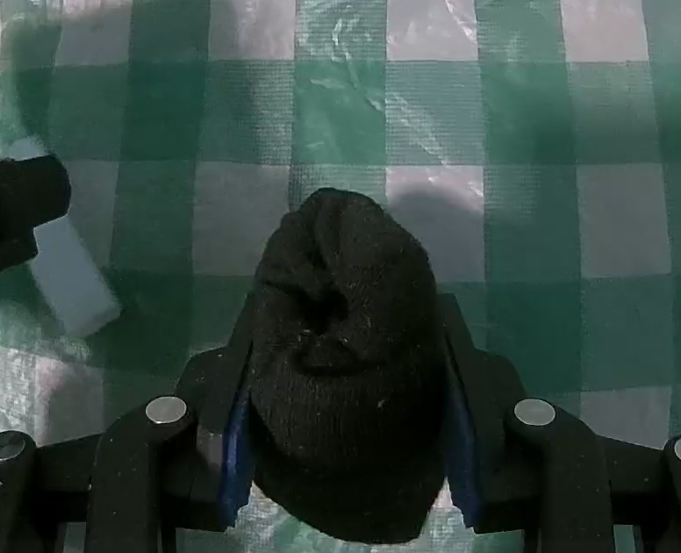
- How far does the camera sit from pixel 293,549? I need it in millimetres.
- 155mm
- From pixel 67,157, how far is pixel 503,490? I need it in millimetres.
- 168mm
- Which has more distance from the camera: pixel 503,490 or pixel 511,22?
- pixel 511,22
- the depth at pixel 564,363? I need it in millimetres.
- 151mm
- Now find how far pixel 295,146 is from pixel 294,87. I need it in millimetres.
- 19mm
- Camera distance of pixel 294,87? I need it in millimetres.
- 163mm
- What depth would a depth sensor at the camera report for pixel 295,146? I need it in millimetres.
- 164mm
